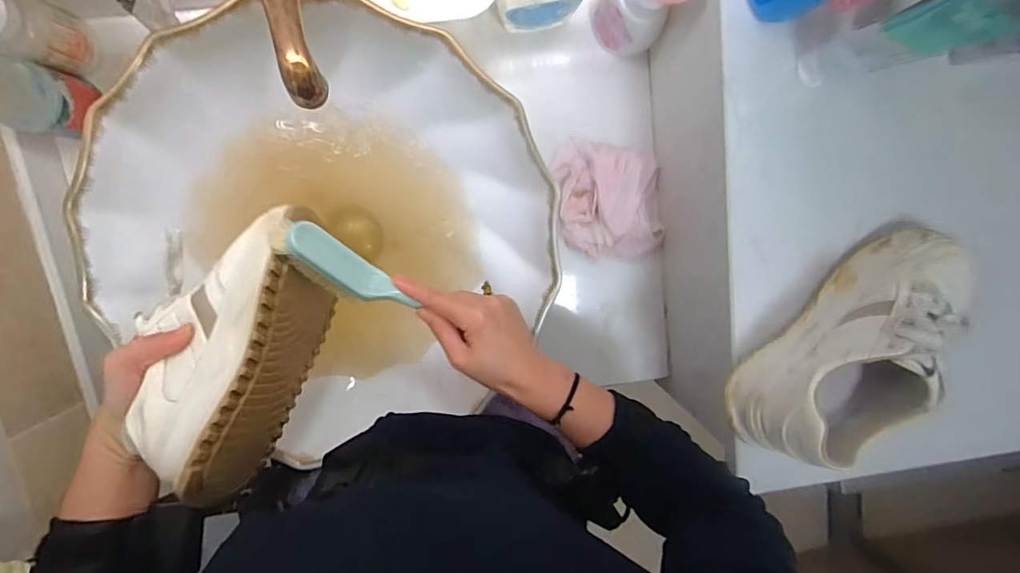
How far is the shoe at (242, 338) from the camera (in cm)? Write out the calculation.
Edge pixels: (308, 210), (179, 500)
True span across the view ≈ 27.9 cm
Span in the image = sqrt((308 - 179)^2 + (500 - 210)^2) = 317 px
Focal length ≈ 480 px
Depth = focal length * true span / span in the image = 480 * 27.9 / 317 = 42.2 cm
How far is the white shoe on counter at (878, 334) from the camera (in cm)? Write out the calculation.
Edge pixels: (954, 239), (752, 444)
True span across the view ≈ 25.0 cm
Span in the image = sqrt((954 - 752)^2 + (444 - 239)^2) = 288 px
Depth = focal length * true span / span in the image = 480 * 25.0 / 288 = 41.7 cm
